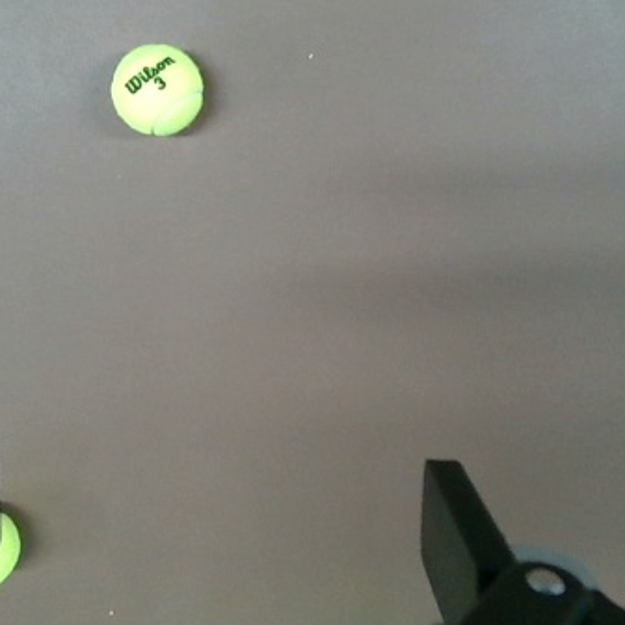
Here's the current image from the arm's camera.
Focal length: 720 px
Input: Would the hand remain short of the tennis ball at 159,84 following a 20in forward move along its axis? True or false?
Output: false
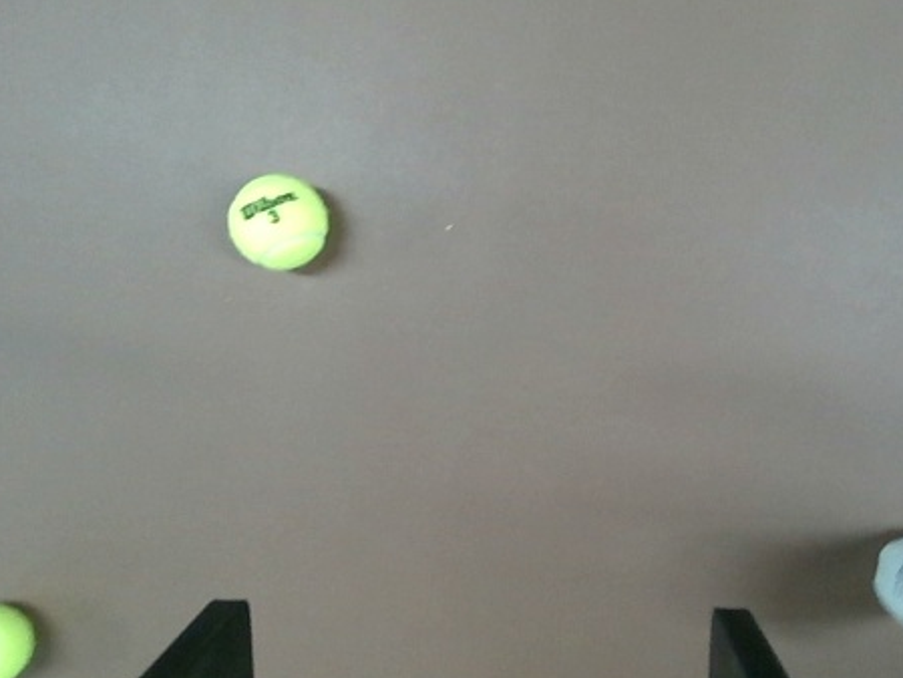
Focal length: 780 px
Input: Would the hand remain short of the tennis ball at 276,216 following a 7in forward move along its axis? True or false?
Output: true
